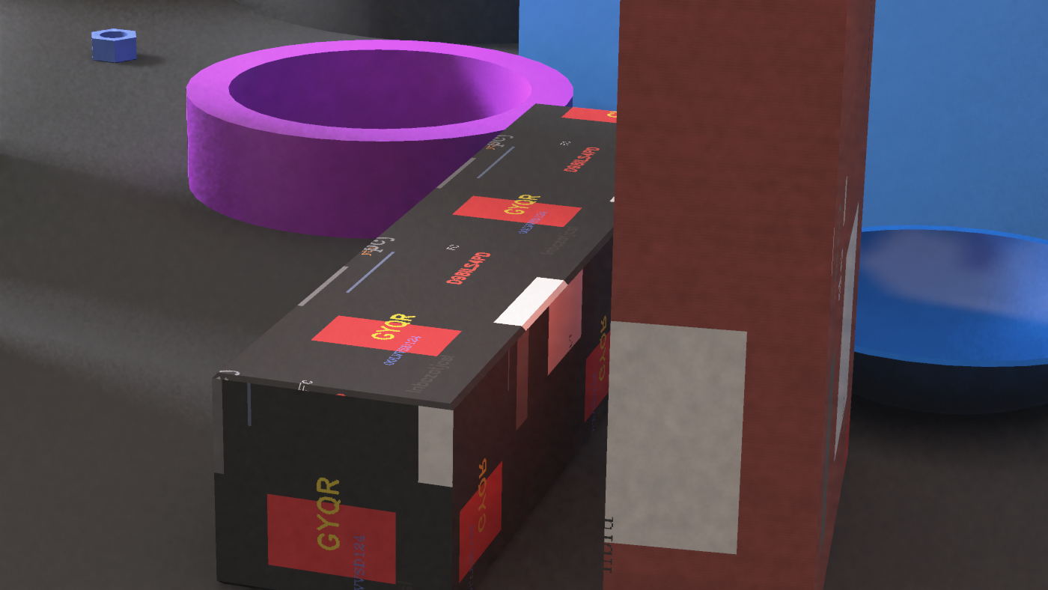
(1) Which is more close to camera, the nut at column 114, row 46 or the box at column 428, row 377?
Solution: The box.
(2) Please tell me the depth of the bowl at column 951, row 319 as seen from the camera. Give it in inches. Round it. Say it as you would aloud.
Solution: Twenty-three inches.
(3) the depth at the surface at column 297, row 289, in inches? Round it. Say it as you would aloud.
Solution: Twenty-four inches.
(4) The surface at column 251, row 117 closer than 10 inches to the lens? (yes/no)
Solution: No.
(5) How much distance lies between the surface at column 251, row 117 and the bowl at column 951, row 319, point to point, in inches? Round it. Say it as you would aloud.
Solution: Seven inches.
(6) i need the depth for the surface at column 1040, row 89
Give it in inches. Round it. Say it as you would aloud.
Solution: Twenty-four inches.
(7) Need depth of the surface at column 724, row 7 from the camera. Give it in inches. Round it. Say it as you would aloud.
Solution: Sixteen inches.
